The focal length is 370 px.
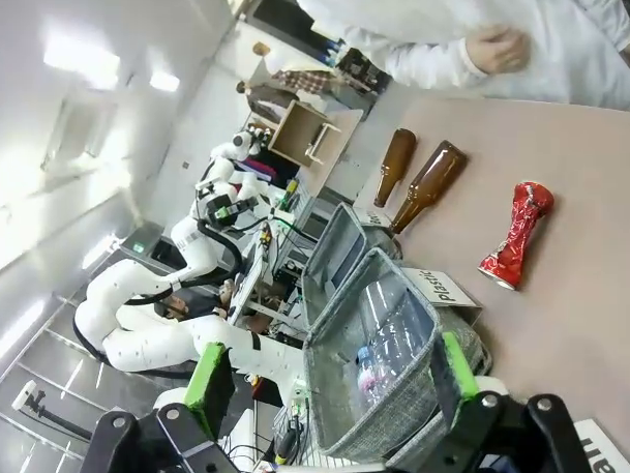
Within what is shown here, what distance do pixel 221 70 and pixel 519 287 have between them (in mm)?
5068

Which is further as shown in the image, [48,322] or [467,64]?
[48,322]

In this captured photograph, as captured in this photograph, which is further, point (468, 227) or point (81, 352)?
point (81, 352)

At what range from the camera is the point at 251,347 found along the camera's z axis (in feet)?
3.202

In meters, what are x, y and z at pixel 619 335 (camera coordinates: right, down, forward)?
(0.267, 0.086, 0.243)

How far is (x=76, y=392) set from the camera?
3143 mm

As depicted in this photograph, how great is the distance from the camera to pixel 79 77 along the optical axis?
243.9 cm

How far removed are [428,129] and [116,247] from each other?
5122 mm

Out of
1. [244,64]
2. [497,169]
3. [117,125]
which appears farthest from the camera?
[244,64]

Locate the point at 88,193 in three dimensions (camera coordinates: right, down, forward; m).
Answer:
(-2.452, -0.482, 3.535)

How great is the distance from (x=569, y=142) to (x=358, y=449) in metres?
0.462

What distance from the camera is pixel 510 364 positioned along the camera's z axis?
1.147 feet

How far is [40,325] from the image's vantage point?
3.415 m

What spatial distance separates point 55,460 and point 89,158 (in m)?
2.968

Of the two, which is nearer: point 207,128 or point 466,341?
point 466,341

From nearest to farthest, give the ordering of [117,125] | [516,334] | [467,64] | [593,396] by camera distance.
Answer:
[593,396] → [516,334] → [467,64] → [117,125]

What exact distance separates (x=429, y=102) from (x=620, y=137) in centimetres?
61.3

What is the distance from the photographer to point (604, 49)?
18.70 inches

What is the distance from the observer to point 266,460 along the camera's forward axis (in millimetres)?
1063

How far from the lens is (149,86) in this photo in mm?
3718

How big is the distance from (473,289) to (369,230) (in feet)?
0.967

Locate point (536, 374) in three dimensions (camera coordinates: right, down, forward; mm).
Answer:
(221, 137, 312)

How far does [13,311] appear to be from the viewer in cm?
276.5
